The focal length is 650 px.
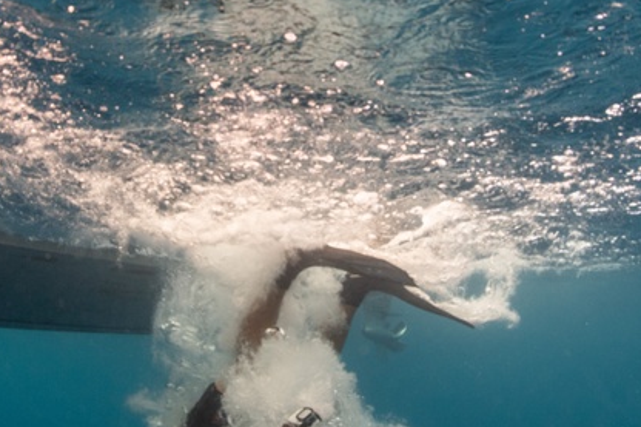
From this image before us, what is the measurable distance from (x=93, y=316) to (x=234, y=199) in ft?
17.3

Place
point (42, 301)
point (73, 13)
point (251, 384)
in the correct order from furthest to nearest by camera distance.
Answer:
point (42, 301) > point (251, 384) > point (73, 13)

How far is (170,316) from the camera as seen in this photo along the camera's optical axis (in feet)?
64.8

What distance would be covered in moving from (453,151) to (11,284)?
10.3 m

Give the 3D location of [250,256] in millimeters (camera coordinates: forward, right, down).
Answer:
(18201, -1981, 1089)

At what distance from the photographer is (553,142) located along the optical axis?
42.7 ft

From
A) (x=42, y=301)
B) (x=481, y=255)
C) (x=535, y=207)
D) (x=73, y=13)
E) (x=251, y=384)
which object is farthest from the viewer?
(x=481, y=255)

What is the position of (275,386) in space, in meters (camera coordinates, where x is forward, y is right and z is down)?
(9.89, -0.69, 2.46)

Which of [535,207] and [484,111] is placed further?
[535,207]

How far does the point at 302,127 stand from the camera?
36.0 ft

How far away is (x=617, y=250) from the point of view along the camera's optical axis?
93.5 ft

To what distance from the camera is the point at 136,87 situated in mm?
9435

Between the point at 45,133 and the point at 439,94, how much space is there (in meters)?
6.87

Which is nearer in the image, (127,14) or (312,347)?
(127,14)

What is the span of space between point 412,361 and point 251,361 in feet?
228

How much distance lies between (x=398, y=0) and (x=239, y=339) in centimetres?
582

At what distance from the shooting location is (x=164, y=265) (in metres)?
18.6

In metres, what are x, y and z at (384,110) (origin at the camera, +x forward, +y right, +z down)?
(10.52, 1.04, -1.75)

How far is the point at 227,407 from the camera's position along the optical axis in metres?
8.82

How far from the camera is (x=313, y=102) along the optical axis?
10029mm

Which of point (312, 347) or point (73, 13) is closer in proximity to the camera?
point (73, 13)

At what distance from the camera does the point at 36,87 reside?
9480 millimetres

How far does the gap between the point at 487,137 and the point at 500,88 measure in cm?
239
